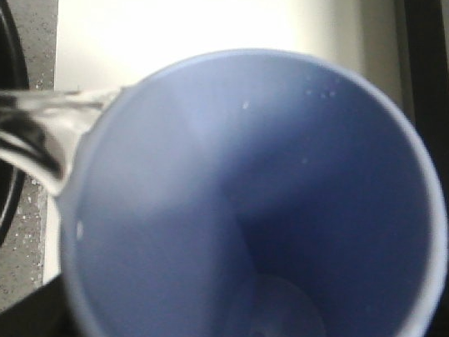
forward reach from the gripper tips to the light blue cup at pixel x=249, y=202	1.2 centimeters
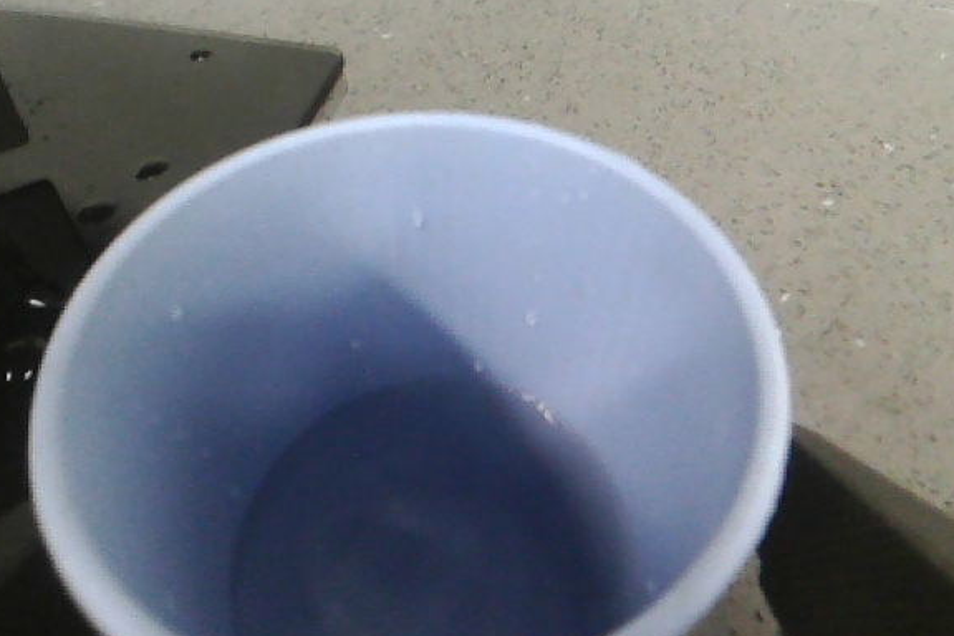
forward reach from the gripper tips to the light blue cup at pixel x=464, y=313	2.9 centimeters
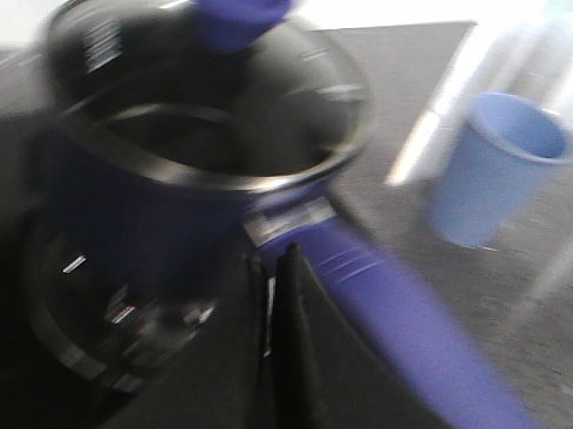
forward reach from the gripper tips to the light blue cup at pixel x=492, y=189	28.6 centimeters
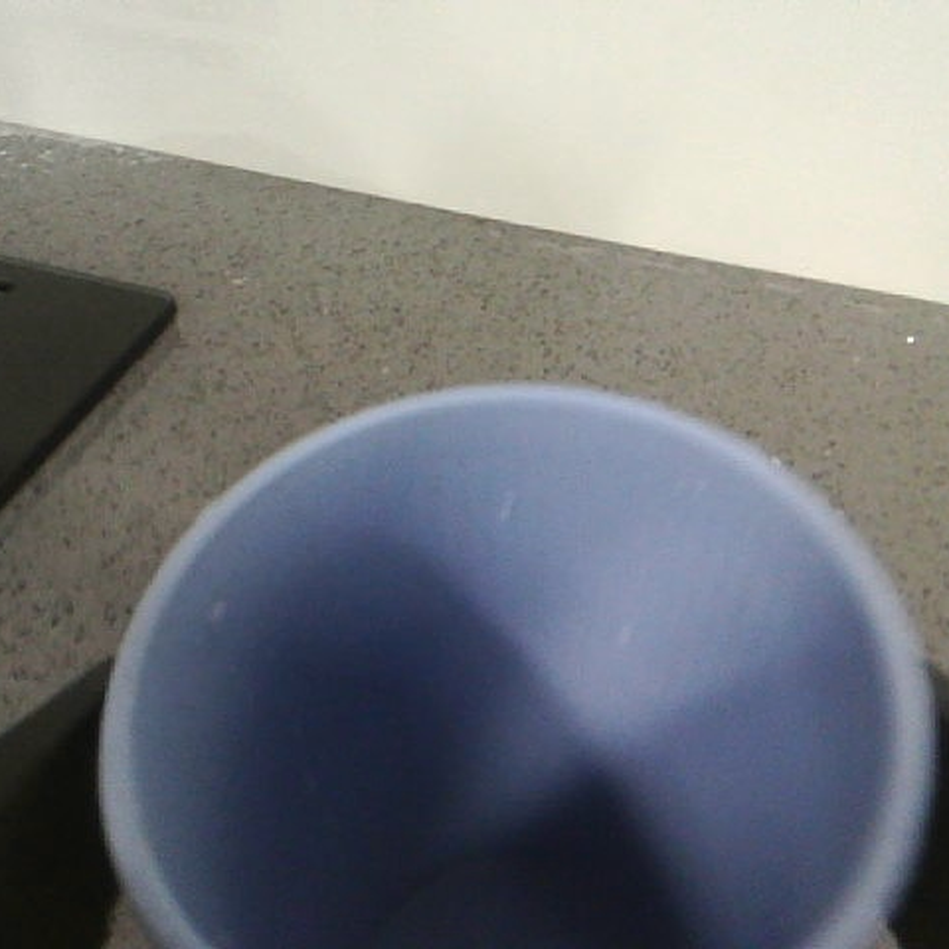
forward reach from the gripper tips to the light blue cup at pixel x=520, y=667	1.6 centimeters
